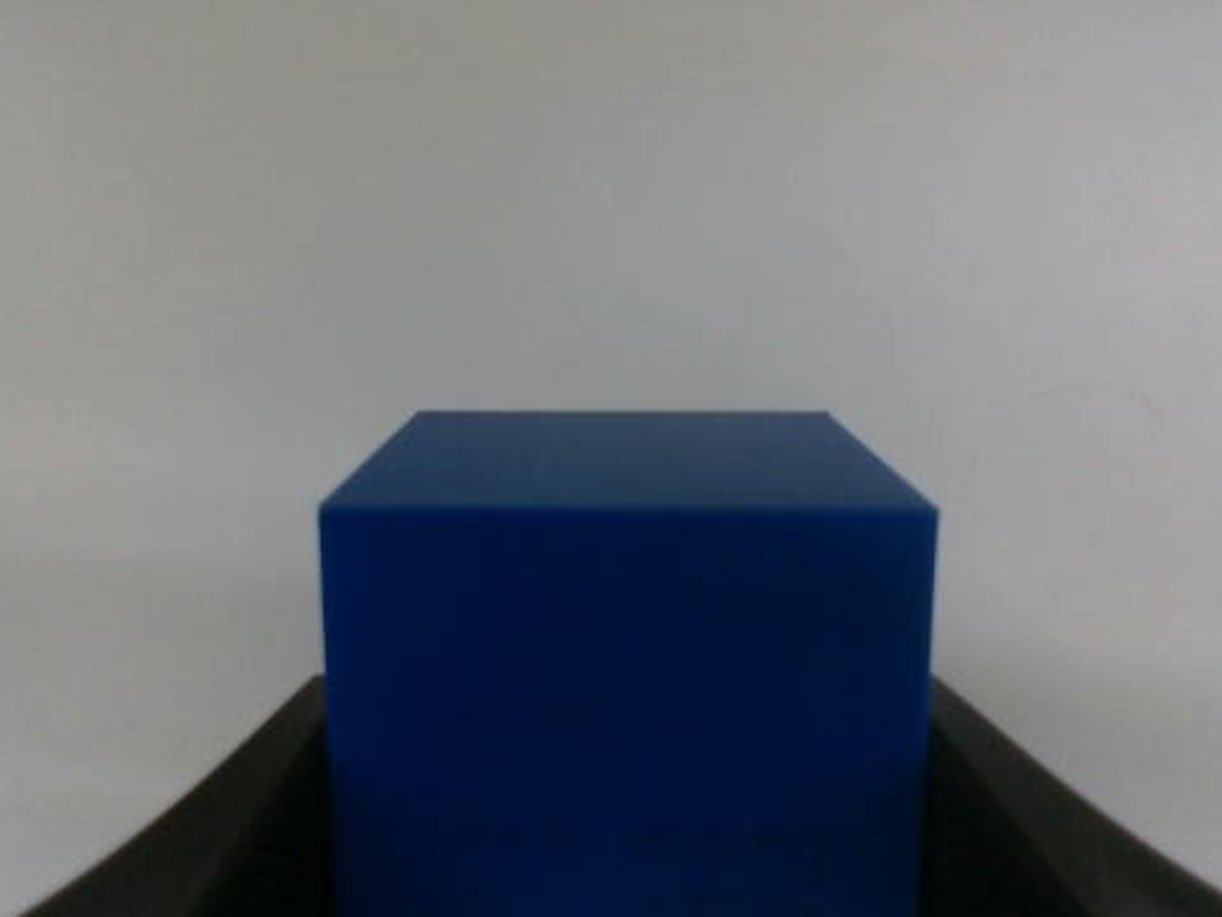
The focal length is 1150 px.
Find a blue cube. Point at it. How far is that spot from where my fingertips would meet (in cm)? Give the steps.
Where the fingertips would meet: pixel (635, 775), depth: about 11.9 cm
Blue cube: pixel (627, 584), depth: about 10.3 cm
Ahead = object depth - fingertip depth = 10.3 - 11.9 = -1.6 cm
Right of the fingertips: about -0.2 cm
Down from the fingertips: about -2.1 cm
Straight-line distance = sqrt(ahead^2 + right^2 + down^2) = sqrt((-1.6)^2 + (-0.2)^2 + (-2.1)^2) = 2.6 cm
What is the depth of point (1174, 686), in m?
0.283
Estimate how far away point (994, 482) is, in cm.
28.6
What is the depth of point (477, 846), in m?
0.105
